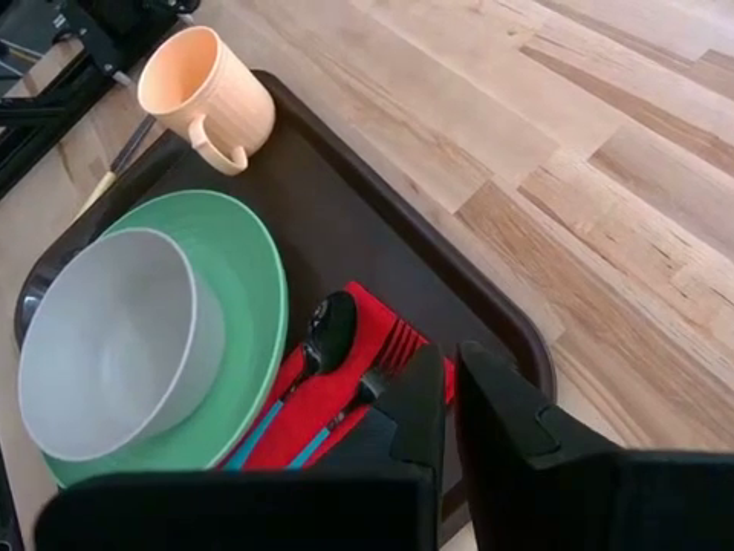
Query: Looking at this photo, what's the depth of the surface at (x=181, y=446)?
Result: About 37.7 cm
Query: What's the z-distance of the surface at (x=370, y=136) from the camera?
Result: About 42.5 cm
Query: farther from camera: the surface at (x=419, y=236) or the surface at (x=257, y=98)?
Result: The surface at (x=257, y=98)
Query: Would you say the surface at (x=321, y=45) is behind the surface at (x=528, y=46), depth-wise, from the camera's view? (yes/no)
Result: Yes
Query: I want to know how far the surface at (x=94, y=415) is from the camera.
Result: About 39.9 cm
